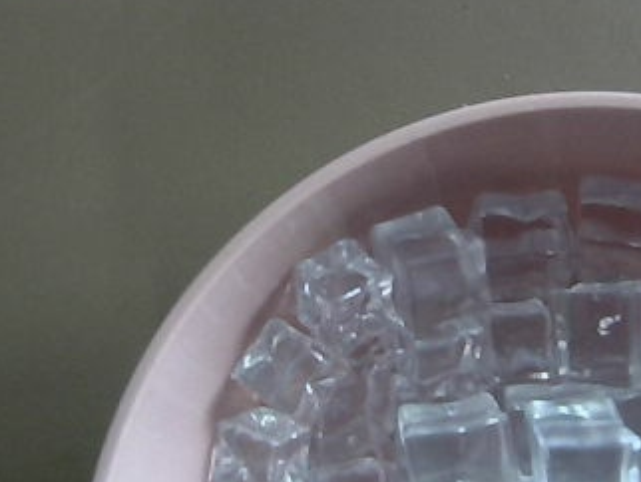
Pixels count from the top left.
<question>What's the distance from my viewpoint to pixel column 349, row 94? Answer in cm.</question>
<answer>Approx. 28.5 cm</answer>
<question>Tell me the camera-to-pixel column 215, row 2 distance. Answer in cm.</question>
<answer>Approx. 28.9 cm</answer>
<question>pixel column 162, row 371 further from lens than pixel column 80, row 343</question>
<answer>No</answer>
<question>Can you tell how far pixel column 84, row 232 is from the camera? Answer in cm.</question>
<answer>Approx. 29.5 cm</answer>
